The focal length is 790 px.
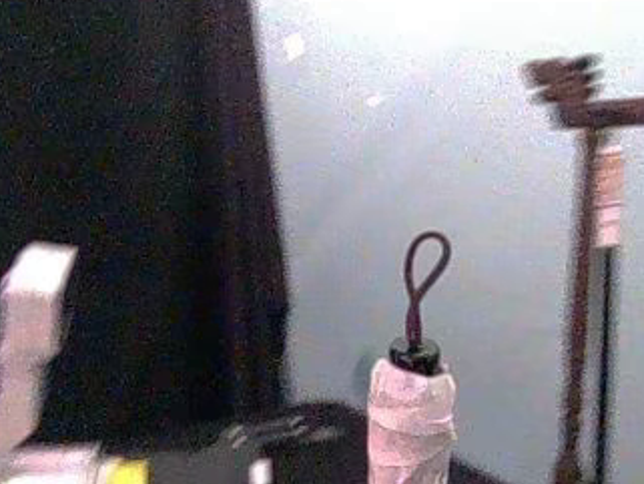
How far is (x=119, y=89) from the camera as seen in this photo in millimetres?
1035

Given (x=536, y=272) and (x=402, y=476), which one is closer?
(x=402, y=476)

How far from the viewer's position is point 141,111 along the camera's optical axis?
105.1 centimetres

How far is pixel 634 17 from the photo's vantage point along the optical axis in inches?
22.39

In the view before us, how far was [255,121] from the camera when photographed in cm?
110.1

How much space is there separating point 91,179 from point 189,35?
9.33 inches

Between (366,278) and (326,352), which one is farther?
(326,352)

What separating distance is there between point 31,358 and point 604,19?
1.529 ft

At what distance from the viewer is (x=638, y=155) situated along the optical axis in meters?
0.577

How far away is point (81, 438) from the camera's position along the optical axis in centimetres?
103.1

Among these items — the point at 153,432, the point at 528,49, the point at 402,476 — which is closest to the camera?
the point at 402,476

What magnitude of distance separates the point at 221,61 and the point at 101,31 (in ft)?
0.514

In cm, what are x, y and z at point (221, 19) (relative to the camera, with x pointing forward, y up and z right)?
(108.0, 29.5, -13.3)

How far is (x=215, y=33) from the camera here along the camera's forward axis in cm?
107.8

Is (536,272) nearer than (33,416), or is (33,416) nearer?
(33,416)

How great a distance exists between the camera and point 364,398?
0.964 meters

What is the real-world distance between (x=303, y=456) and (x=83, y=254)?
0.398 m

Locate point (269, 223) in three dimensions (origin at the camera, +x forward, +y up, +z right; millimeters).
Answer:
(1109, 24, -72)

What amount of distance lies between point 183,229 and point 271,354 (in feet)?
0.709

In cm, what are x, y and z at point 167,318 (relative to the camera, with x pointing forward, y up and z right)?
(108.8, -10.6, -21.1)

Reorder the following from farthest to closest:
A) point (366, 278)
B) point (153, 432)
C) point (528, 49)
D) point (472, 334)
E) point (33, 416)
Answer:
1. point (153, 432)
2. point (366, 278)
3. point (472, 334)
4. point (528, 49)
5. point (33, 416)

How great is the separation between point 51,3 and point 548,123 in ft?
2.098

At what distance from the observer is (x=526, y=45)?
2.188ft
